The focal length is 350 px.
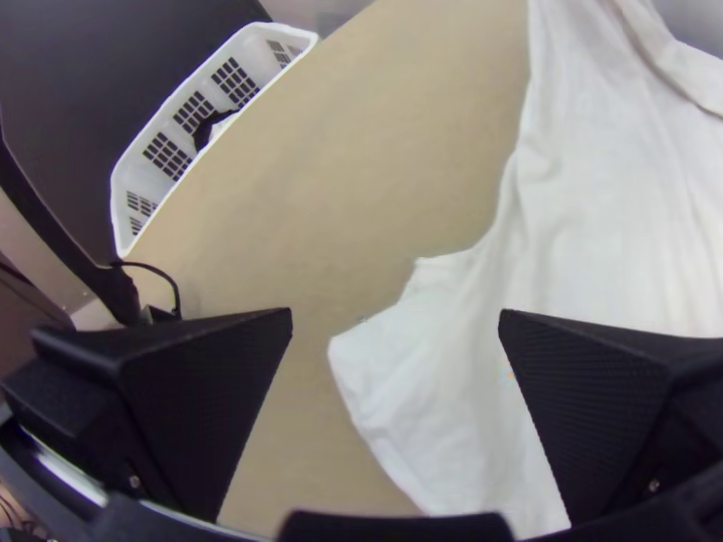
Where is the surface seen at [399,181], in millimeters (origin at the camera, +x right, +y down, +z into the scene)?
(35, -85, 317)

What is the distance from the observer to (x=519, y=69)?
30.0 cm

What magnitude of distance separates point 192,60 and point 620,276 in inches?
57.94

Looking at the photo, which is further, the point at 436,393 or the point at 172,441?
the point at 436,393

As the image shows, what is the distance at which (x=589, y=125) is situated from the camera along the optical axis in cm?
24.7

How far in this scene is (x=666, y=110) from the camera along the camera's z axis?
21.0 cm

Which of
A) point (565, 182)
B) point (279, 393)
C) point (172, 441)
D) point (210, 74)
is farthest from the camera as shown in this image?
point (210, 74)

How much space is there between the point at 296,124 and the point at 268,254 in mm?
181

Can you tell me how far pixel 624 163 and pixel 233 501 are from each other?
491mm

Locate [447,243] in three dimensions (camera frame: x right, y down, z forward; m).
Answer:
(0.070, -0.022, 0.276)

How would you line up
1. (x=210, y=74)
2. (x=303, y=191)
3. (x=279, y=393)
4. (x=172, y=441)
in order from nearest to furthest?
1. (x=172, y=441)
2. (x=279, y=393)
3. (x=303, y=191)
4. (x=210, y=74)

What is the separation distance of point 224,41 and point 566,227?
4.658ft

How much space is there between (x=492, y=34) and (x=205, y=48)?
4.004 feet

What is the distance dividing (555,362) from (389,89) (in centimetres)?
37.8

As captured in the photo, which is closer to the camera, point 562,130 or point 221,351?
point 221,351

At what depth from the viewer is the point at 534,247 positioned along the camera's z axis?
24.2 cm

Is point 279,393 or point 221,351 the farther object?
point 279,393

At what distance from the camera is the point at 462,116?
1.017ft

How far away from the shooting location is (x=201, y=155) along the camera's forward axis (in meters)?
0.504

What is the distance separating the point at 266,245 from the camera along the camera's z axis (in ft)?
1.187

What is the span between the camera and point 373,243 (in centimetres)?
30.6

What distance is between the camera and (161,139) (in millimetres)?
755

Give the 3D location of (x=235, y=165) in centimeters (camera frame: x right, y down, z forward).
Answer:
(-17.9, -14.2, 44.3)
